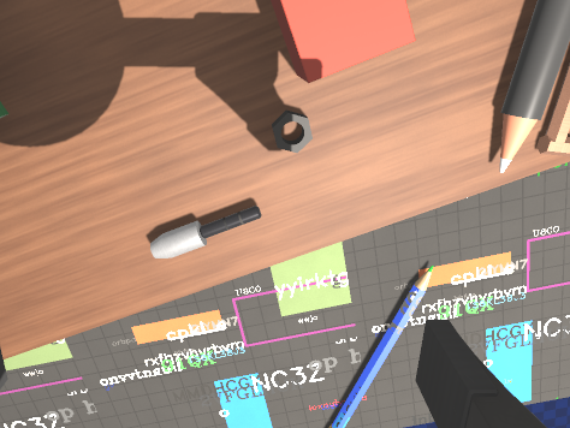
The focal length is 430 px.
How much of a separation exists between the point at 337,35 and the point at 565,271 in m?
0.186

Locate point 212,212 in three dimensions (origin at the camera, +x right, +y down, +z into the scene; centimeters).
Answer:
(-3.6, -0.1, 20.8)

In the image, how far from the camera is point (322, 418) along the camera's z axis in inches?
10.54

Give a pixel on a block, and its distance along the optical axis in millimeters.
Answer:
[340,3], 142 millimeters

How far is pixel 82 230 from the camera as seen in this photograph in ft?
0.676

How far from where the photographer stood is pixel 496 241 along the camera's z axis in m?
0.231

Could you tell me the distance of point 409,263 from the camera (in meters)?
0.231

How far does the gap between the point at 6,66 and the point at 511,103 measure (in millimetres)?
217

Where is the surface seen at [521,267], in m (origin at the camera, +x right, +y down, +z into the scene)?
(0.125, 0.028, 0.238)

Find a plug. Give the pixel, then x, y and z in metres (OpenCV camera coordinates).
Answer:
(199, 233), at (-0.040, 0.009, 0.200)

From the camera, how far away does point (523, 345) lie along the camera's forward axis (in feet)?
0.847

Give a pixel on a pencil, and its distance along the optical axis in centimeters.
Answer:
(378, 358), 24.4 centimeters

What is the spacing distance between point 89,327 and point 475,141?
0.709 ft

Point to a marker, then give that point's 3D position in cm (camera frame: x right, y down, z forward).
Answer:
(552, 23), at (10.6, -7.6, 17.5)

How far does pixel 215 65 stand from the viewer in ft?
0.600

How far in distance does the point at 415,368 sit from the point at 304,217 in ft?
0.388

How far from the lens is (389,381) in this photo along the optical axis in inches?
10.26

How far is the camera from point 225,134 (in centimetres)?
19.4

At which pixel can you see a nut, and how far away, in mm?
(297, 142), 192 mm
